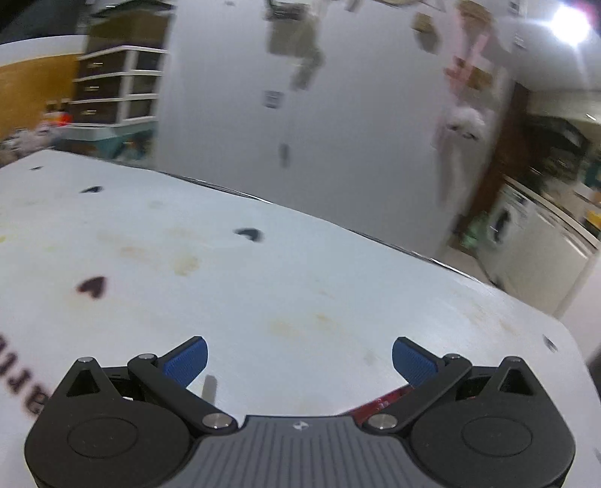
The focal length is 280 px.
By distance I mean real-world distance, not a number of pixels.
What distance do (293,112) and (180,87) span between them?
1.483ft

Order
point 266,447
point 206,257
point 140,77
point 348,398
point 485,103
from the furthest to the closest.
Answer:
point 140,77 → point 485,103 → point 206,257 → point 348,398 → point 266,447

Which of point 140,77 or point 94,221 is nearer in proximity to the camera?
point 94,221

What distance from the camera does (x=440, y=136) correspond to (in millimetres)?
678

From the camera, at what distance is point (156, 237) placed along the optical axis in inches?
10.36

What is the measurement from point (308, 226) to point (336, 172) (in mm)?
555

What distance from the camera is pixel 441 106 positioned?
2.062ft

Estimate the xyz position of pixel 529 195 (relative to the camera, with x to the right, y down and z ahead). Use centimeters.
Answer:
(193.8, -66.9, 171.9)

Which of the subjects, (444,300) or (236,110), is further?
(236,110)

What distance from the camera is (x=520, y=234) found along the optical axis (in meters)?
1.768

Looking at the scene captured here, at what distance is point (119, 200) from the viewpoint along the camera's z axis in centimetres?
30.8

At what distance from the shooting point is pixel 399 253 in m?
0.351

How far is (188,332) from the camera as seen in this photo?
0.606ft

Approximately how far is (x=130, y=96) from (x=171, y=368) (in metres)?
1.013

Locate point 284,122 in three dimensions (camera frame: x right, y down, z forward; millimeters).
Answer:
(-51, -475, 793)

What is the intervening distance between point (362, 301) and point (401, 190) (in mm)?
669

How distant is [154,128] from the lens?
89.4cm
